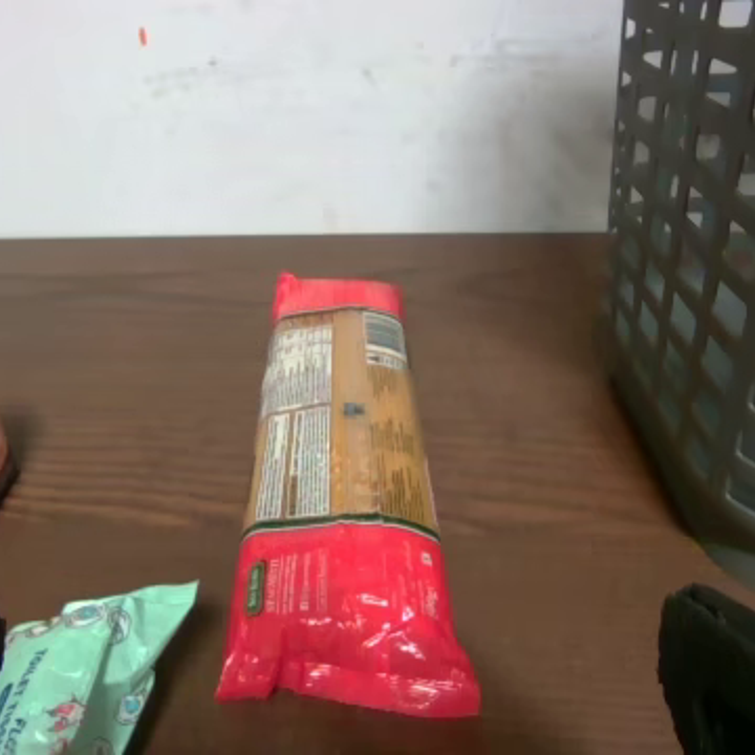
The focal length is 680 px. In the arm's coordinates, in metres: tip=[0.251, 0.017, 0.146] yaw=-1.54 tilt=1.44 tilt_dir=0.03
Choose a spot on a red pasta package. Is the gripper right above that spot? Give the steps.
Red pasta package: at (344, 638)
Going straight down, the gripper lands: below the picture
Gap right in the picture: about 0.002 m
Gap up in the picture: about 0.091 m
Picture right, in the arm's axes = (cos(yaw), sin(yaw)) = (cos(-1.54), sin(-1.54)) = (0.031, -1.000)
Picture up, in the arm's axes = (-sin(yaw), cos(yaw)) = (1.000, 0.031)
Move = gap right * picture right + gap up * picture up = 0.002 * (0.031, -1.000) + 0.091 * (1.000, 0.031) = (0.091, 0.001) m
Target = tip + move = (0.251, 0.017) + (0.091, 0.001) = (0.342, 0.018) m
Length of the move = sqrt(0.091^2 + 0.001^2) = 0.091 m
Lined up (within 0.02 m)? 0.091 >= 0.02, so no
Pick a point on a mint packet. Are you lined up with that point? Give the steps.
Mint packet: at (78, 663)
Going straight down, the gripper lands: below the picture
Gap right in the picture: about -0.083 m
Gap up in the picture: about 0.069 m
Picture right, in the arm's axes = (cos(yaw), sin(yaw)) = (cos(-1.54), sin(-1.54)) = (0.031, -1.000)
Picture up, in the arm's axes = (-sin(yaw), cos(yaw)) = (1.000, 0.031)
Move = gap right * picture right + gap up * picture up = -0.083 * (0.031, -1.000) + 0.069 * (1.000, 0.031) = (0.066, 0.085) m
Target = tip + move = (0.251, 0.017) + (0.066, 0.085) = (0.317, 0.102) m
Length of the move = sqrt(0.066^2 + 0.085^2) = 0.108 m
Lined up (within 0.02 m)? 0.108 >= 0.02, so no
